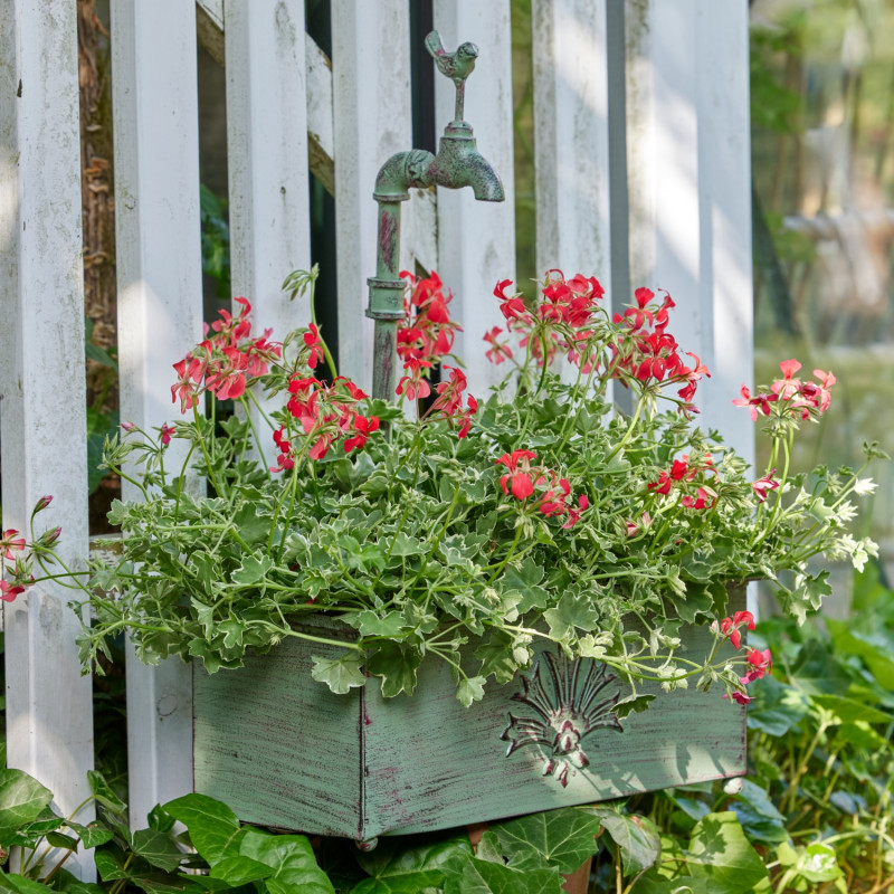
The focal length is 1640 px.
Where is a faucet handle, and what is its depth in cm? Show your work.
Position in the image: (454, 66)
Opposite edges: (436, 31), (462, 120)
Size in the image = sqrt((462 - 436)^2 + (120 - 31)^2) = 93 px
True size ≈ 8.0 cm
Distance = focal length * true size / size in the image = 1640 * 8.0 / 93 = 141.1 cm
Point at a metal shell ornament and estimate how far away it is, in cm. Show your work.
Position in the image: (563, 712)
Opposite edges: (543, 774), (590, 659)
Size in the image = sqrt((590 - 543)^2 + (774 - 659)^2) = 124 px
True size ≈ 10.8 cm
Distance = focal length * true size / size in the image = 1640 * 10.8 / 124 = 142.8 cm
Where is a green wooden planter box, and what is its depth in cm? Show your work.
Position in the image: (444, 743)
Opposite edges: (193, 748), (743, 739)
Size in the image = sqrt((743 - 193)^2 + (748 - 739)^2) = 550 px
True size ≈ 46.8 cm
Distance = focal length * true size / size in the image = 1640 * 46.8 / 550 = 139.5 cm
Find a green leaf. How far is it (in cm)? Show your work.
Position in the image: (550, 838)
Opposite edges: (500, 843), (597, 834)
Size in the image = sqrt((597 - 500)^2 + (843 - 834)^2) = 97 px
True size ≈ 8.5 cm
Distance = focal length * true size / size in the image = 1640 * 8.5 / 97 = 143.7 cm
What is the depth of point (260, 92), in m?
1.571
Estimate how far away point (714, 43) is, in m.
1.884
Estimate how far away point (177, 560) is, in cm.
137.4
